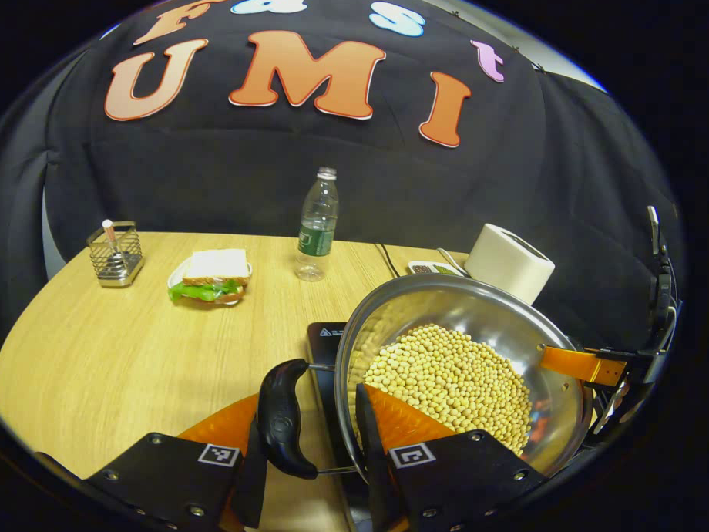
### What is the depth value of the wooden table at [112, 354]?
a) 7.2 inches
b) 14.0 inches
a

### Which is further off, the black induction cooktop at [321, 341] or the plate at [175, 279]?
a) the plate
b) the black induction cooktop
a

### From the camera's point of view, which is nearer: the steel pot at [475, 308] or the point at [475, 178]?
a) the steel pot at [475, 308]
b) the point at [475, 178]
a

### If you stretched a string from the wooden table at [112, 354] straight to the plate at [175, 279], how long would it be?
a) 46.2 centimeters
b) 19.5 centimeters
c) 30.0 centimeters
b

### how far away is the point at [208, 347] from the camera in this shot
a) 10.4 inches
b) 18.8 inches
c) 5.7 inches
a

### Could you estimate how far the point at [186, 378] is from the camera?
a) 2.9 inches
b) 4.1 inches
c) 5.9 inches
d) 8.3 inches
d

